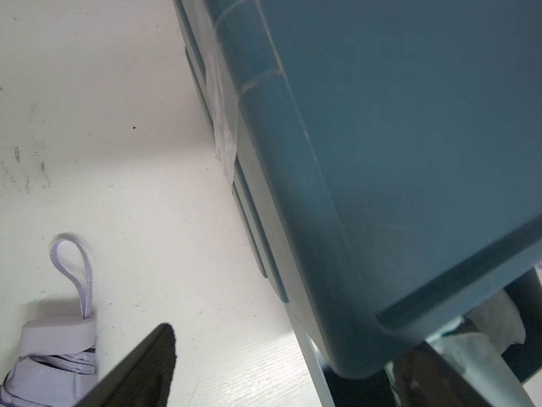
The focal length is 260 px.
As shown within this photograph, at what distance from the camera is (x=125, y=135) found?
289 mm

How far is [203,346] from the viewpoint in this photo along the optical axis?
0.934 ft

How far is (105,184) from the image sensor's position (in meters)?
0.282

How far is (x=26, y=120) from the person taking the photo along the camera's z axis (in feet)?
0.907

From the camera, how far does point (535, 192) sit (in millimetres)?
93

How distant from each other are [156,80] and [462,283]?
328 mm

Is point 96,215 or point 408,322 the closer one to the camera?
point 408,322

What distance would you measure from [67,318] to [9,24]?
0.287 metres

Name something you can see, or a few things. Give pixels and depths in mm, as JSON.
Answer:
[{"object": "lilac umbrella", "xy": [50, 362], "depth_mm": 239}]

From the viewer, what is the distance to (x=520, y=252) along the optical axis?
85mm

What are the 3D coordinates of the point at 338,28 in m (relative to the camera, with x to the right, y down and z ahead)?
(0.023, -0.056, 0.085)

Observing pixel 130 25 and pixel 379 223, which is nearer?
pixel 379 223

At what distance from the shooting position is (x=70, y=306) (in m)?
0.271

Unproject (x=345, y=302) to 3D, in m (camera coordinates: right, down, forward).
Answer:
(0.022, 0.027, 0.075)

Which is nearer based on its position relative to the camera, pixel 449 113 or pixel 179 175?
pixel 449 113

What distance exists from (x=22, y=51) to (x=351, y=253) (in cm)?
38.3

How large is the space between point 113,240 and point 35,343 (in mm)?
93

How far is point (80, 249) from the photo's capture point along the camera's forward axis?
27.1cm
